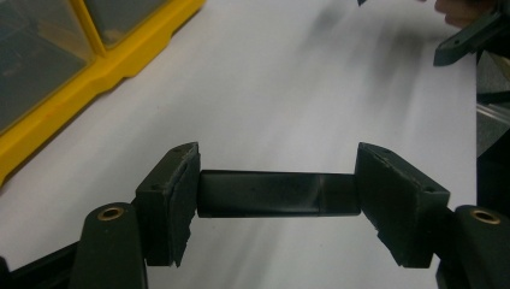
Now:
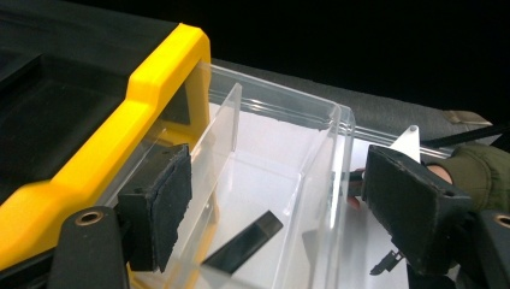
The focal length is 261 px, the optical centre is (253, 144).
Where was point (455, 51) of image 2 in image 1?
out of view
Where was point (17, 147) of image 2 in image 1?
out of view
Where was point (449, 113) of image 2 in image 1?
out of view
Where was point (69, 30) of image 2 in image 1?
out of view
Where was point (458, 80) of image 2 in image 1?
out of view
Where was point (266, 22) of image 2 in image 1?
out of view
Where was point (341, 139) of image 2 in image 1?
out of view
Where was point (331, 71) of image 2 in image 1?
out of view
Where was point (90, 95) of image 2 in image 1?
out of view
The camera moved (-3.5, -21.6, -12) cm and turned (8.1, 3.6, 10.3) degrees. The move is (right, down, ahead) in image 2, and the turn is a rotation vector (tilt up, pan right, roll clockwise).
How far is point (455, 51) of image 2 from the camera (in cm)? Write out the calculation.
Match in image 1: out of view, so can't triangulate
Estimated depth: about 117.4 cm
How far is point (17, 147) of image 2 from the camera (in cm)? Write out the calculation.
Match in image 1: out of view, so can't triangulate
Estimated depth: about 10.5 cm
